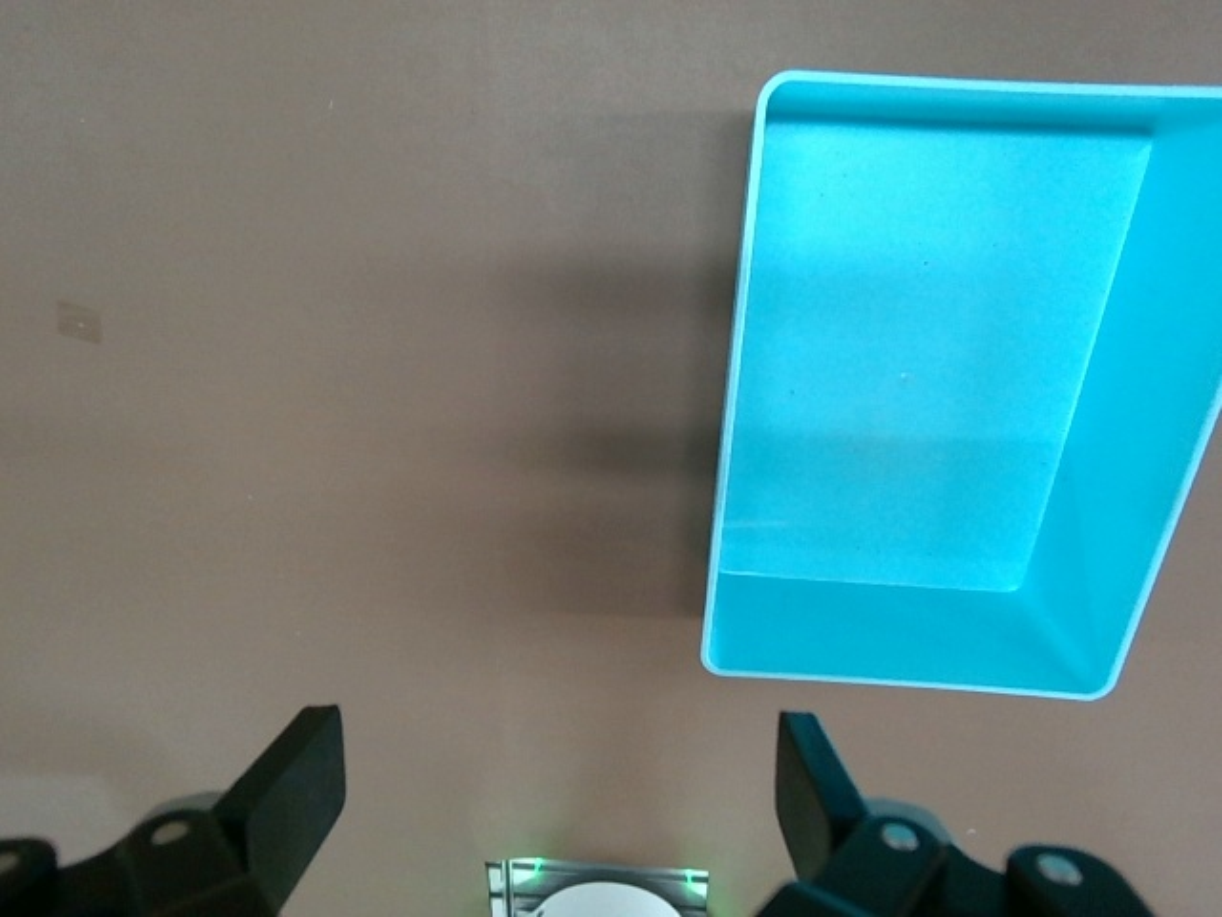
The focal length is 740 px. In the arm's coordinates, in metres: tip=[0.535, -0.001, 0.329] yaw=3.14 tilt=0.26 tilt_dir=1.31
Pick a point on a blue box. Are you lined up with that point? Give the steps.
Blue box: pixel (978, 354)
Going straight down, the gripper lands at: (627, 369)
Gap right in the image ≈ 0.219 m
Gap up in the image ≈ 0.010 m
Image right, in the arm's axes = (cos(yaw), sin(yaw)) = (cos(3.14), sin(3.14)) = (-1.000, 0.002)
Image up, in the arm's axes = (-sin(yaw), cos(yaw)) = (-0.002, -1.000)
Move = gap right · image right + gap up · image up = 0.219 · (-1.000, 0.002) + 0.010 · (-0.002, -1.000) = (-0.219, -0.010) m
Goal = tip + move = (0.535, -0.001) + (-0.219, -0.010) = (0.316, -0.011) m
Distance to move = √((-0.219)² + (-0.010)²) = 0.219 m
Lined up (within 0.02 m)? 0.219 ≥ 0.02, so no
